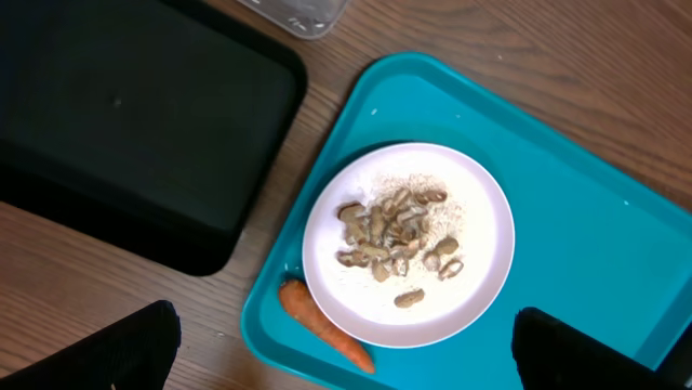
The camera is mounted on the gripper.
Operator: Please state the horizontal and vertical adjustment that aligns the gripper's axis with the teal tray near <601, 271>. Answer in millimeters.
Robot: 255 mm right and 149 mm down.
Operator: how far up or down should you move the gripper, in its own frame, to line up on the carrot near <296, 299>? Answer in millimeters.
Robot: 135 mm down.
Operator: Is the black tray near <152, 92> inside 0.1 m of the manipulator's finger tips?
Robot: No.
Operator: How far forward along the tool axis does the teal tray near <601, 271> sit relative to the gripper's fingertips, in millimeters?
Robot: 210 mm.
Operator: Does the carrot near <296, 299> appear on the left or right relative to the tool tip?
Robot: Left.
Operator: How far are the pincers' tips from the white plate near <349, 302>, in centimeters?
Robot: 23.5 cm.
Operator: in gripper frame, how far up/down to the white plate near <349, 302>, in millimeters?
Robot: 157 mm down.
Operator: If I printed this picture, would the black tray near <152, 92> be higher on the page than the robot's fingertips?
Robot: Yes.
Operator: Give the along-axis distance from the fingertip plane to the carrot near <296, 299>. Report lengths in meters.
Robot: 0.155 m.
